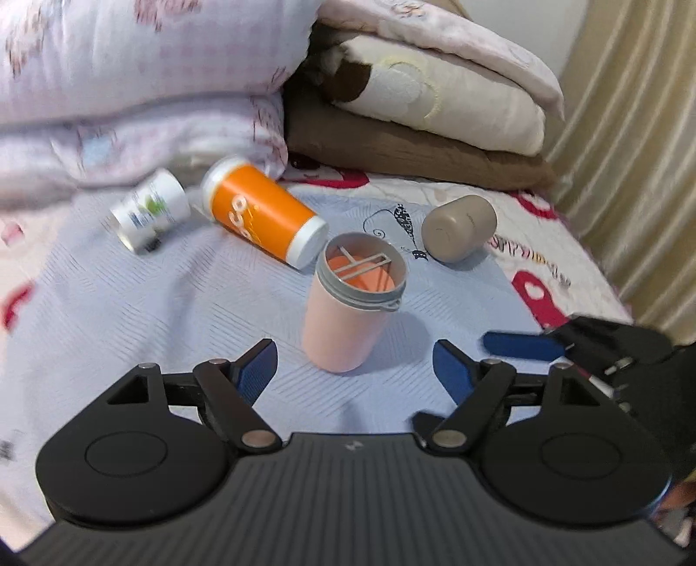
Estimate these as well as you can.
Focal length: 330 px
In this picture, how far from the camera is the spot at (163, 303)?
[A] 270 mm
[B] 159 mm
[A] 270 mm
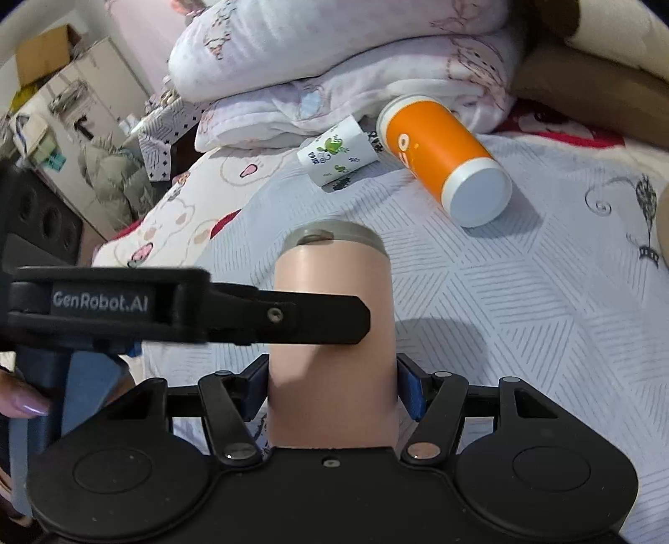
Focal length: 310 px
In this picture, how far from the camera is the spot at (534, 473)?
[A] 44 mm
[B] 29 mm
[A] 44 mm
